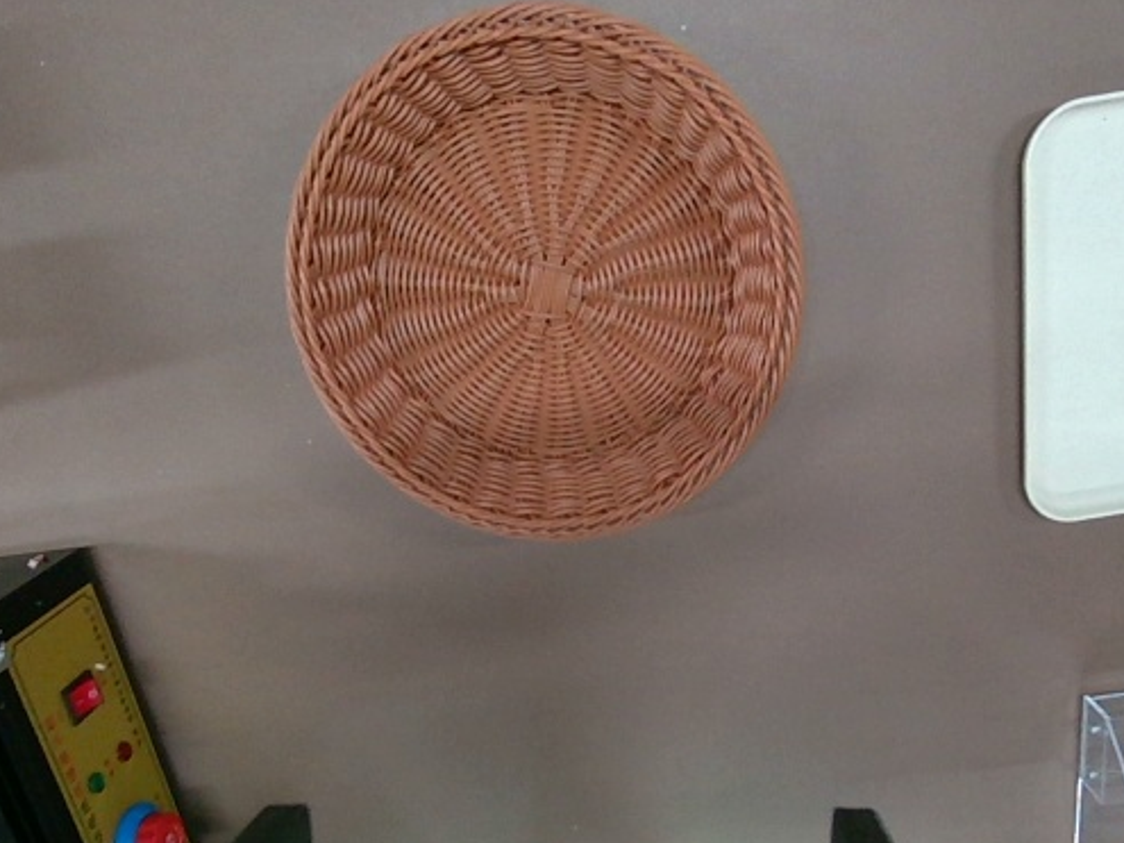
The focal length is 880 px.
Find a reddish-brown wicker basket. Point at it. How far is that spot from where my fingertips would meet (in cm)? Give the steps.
Where the fingertips would meet: pixel (578, 821), depth: about 16.3 cm
Reddish-brown wicker basket: pixel (543, 253), depth: about 52.7 cm
Forward = object depth - fingertip depth = 52.7 - 16.3 = 36.4 cm
Right of the fingertips: about -4.8 cm
Down from the fingertips: about -22.4 cm
Total distance = sqrt(forward^2 + right^2 + down^2) = sqrt(36.4^2 + (-4.8)^2 + (-22.4)^2) = 43.0 cm
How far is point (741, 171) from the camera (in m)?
0.479
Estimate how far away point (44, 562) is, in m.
0.572
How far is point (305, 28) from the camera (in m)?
0.495
